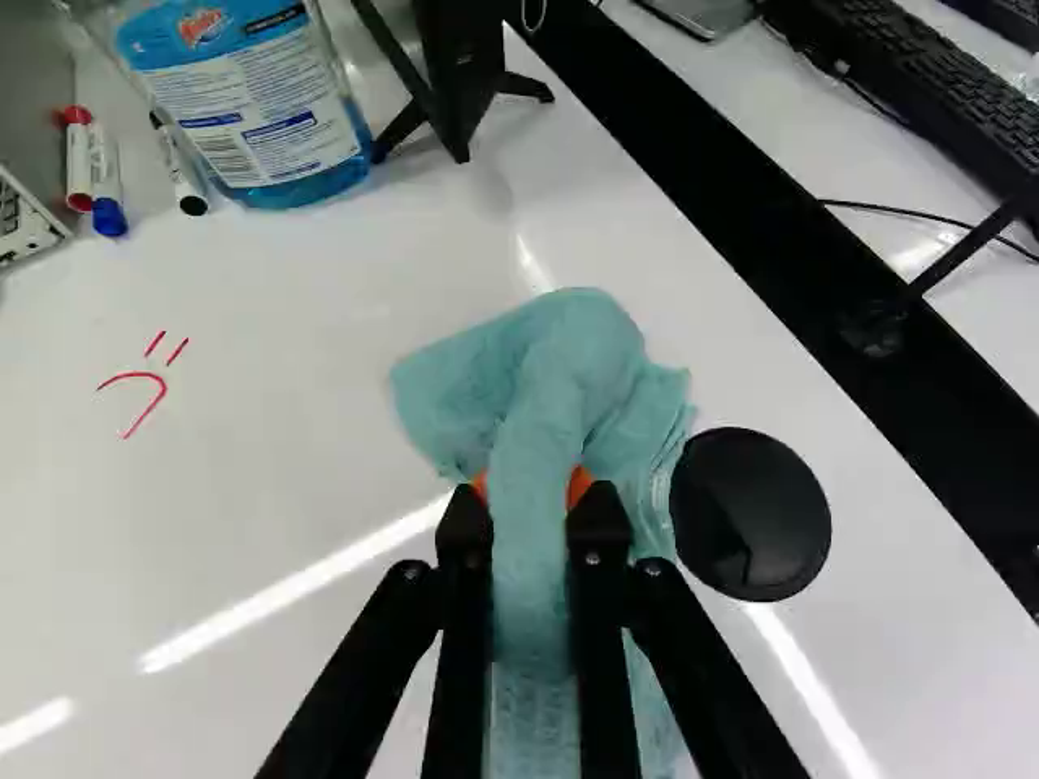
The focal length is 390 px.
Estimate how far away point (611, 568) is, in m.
0.115
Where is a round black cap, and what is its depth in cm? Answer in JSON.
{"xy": [750, 513], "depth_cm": 20.7}
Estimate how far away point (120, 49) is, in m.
0.179
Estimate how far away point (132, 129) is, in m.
0.314
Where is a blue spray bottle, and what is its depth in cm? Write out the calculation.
Pixel: (252, 106)
Opposite edges: (174, 125), (334, 61)
Size in the image = √((334 − 174)² + (125 − 61)²) = 172 px
Physical size ≈ 10.0 cm
Depth = focal length × physical size / size in the image = 390 × 10.0 / 172 = 22.7 cm
